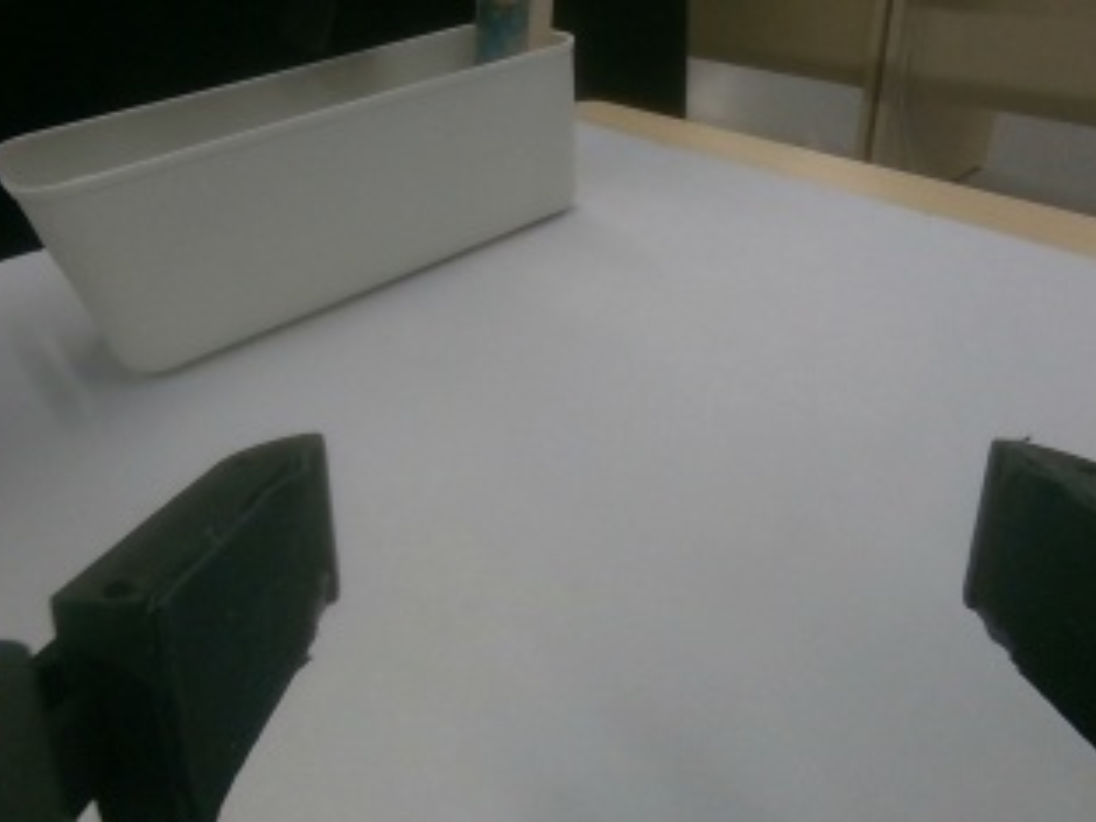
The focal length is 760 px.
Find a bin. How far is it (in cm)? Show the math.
Location: (313, 173)
Edges: (58, 261), (573, 127)
Apparent size = √((573 - 58)² + (261 - 127)²) = 532 px
Physical size ≈ 25.7 cm
Depth = focal length × physical size / apparent size = 760 × 25.7 / 532 = 36.7 cm
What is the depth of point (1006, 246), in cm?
38.1
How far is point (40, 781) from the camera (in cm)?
5.1
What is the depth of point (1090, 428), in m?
0.272
